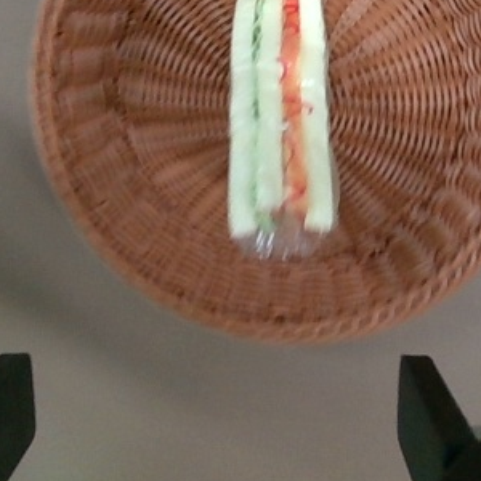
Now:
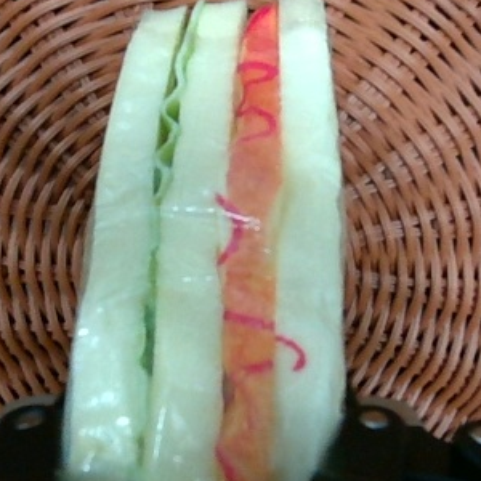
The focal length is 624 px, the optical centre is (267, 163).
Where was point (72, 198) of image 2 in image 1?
[217, 72]
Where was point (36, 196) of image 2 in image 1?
[201, 72]
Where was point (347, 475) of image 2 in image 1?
on the gripper
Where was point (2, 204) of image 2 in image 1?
[186, 78]
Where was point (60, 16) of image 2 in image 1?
out of view
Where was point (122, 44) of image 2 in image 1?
out of view
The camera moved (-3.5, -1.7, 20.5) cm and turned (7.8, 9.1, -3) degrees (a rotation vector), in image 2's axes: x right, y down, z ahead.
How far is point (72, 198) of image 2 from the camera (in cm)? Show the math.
Same point in image 1: (217, 72)
Lens distortion: small
With the camera's turn undone = (217, 72) rotated by (-7.8, -9.1, 3) degrees = (119, 151)
Parallax in x = 119 - 72 = 47 px
Pixels from centre = 119 - 267 = -148 px
Depth = (focal length * move right - pixels from centre * move ahead) / parallax = (624 * (-3.5) - (-148) * 20.5) / 47 = (-2184 - (-3034)) / 47 = 850 / 47 = 18.1 cm
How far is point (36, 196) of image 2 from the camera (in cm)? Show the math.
Same point in image 1: (201, 72)
Lens distortion: small
With the camera's turn undone = (201, 72) rotated by (-7.8, -9.1, 3) degrees = (102, 150)
Parallax in x = 102 - 36 = 66 px
Pixels from centre = 102 - 267 = -165 px
Depth = (focal length * move right - pixels from centre * move ahead) / parallax = (624 * (-3.5) - (-165) * 20.5) / 66 = (-2184 - (-3382.5)) / 66 = 1198.5 / 66 = 18.2 cm
